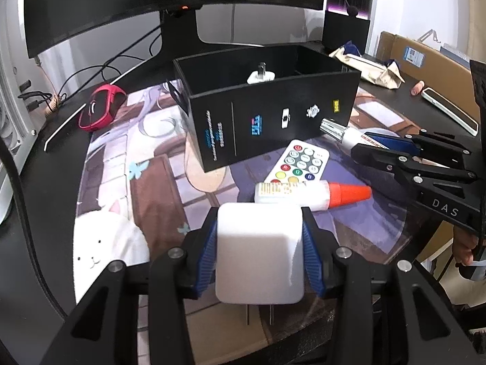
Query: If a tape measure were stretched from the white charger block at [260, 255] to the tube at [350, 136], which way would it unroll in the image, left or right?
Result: right
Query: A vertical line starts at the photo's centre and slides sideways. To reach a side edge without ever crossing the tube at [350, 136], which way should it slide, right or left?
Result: left
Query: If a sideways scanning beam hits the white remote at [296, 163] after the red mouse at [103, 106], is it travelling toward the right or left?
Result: right
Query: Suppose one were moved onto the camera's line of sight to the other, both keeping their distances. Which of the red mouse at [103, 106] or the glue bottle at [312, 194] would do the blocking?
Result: the glue bottle
